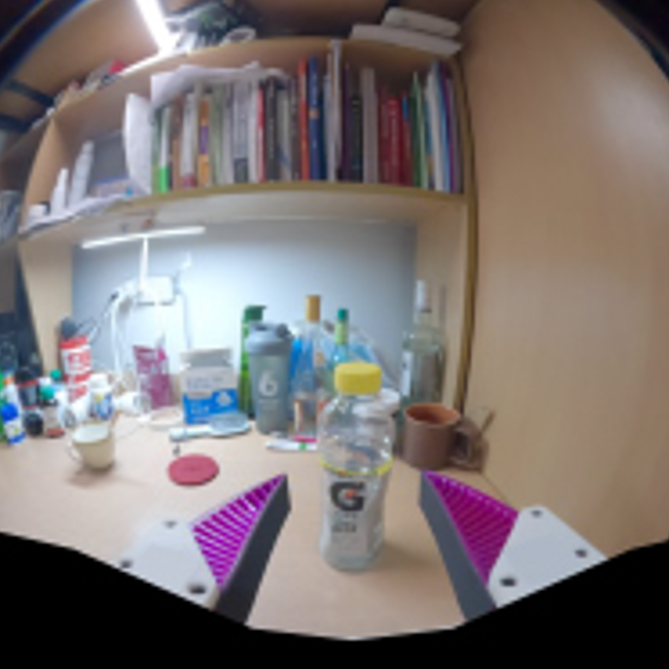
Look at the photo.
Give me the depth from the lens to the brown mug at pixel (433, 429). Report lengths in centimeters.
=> 48.9 cm
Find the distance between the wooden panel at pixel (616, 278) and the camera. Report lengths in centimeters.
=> 21.8 cm
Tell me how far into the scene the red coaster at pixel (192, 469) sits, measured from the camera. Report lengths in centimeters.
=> 45.9 cm
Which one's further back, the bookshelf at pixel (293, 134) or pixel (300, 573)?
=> the bookshelf at pixel (293, 134)
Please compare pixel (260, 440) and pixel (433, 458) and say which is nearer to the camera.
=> pixel (433, 458)
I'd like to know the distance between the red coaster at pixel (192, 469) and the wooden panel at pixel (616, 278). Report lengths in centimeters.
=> 65.2 cm
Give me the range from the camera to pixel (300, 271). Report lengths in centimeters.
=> 87.1 cm
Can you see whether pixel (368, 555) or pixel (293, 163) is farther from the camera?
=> pixel (293, 163)
